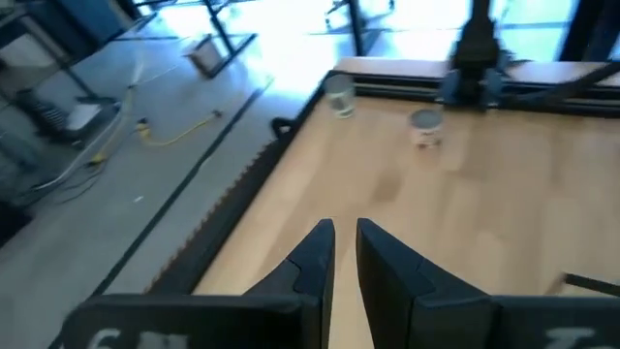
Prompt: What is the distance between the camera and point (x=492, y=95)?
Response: 655 millimeters

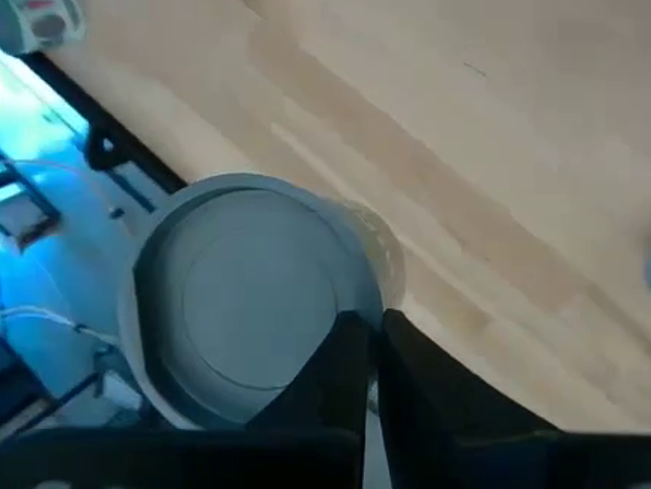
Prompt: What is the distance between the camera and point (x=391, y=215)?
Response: 462 millimeters

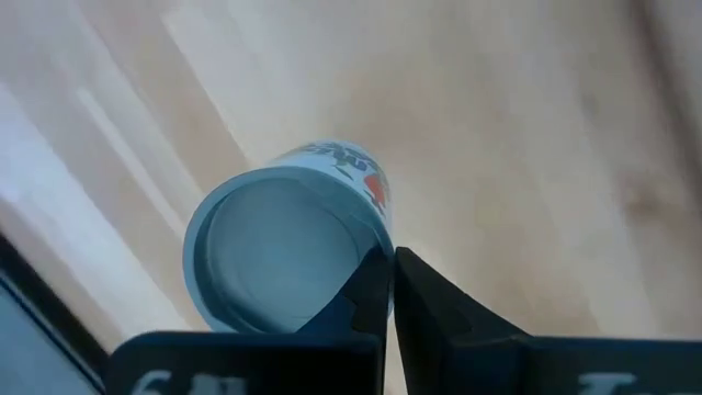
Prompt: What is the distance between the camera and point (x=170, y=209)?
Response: 296 millimeters

